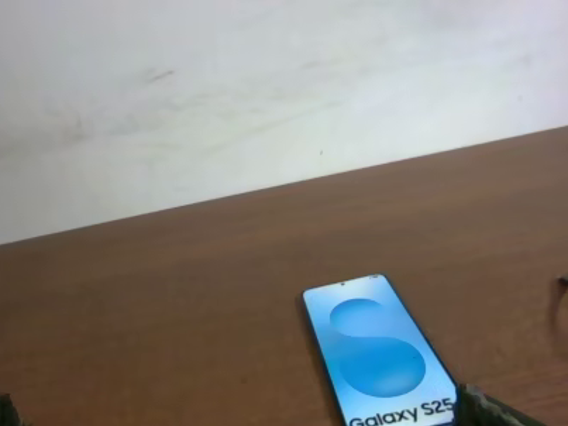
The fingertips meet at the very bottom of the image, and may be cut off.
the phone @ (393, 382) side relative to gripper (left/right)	right
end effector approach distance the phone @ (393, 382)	0.161 m
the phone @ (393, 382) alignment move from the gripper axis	right: 0.101 m / down: 0.134 m
